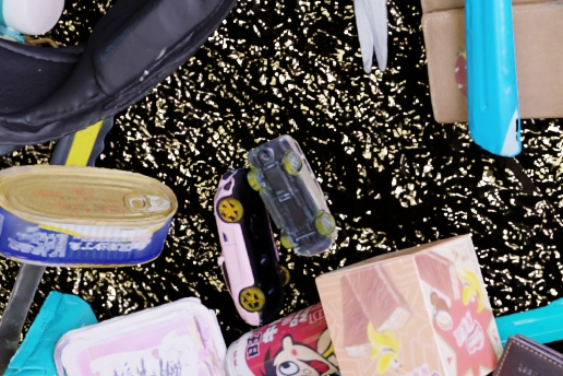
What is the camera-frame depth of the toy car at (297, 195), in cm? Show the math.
Edges: (263, 142), (319, 254)
Actual span across the view ≈ 9.1 cm
Span in pixels = √((319 − 263)² + (254 − 142)²) = 125 px
Focal length ≈ 1000 px
Distance = focal length × actual span ÷ span in pixels = 1000 × 9.1 ÷ 125 = 72.8 cm
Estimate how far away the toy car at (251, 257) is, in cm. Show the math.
Edges: (222, 175), (272, 321)
Actual span across the view ≈ 11.7 cm
Span in pixels = √((272 − 222)² + (321 − 175)²) = 154 px
Distance = focal length × actual span ÷ span in pixels = 1000 × 11.7 ÷ 154 = 76.0 cm
